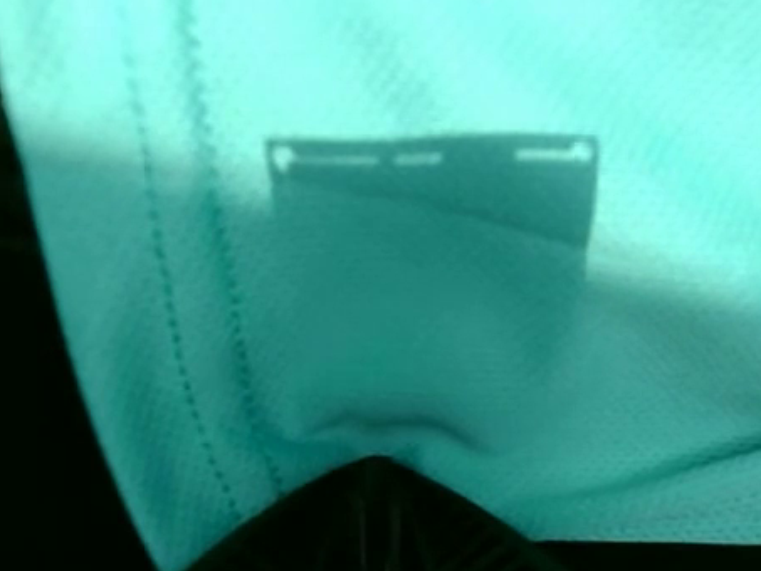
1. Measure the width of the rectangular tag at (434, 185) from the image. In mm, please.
47mm
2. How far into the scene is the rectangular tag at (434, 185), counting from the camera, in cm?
10.7cm
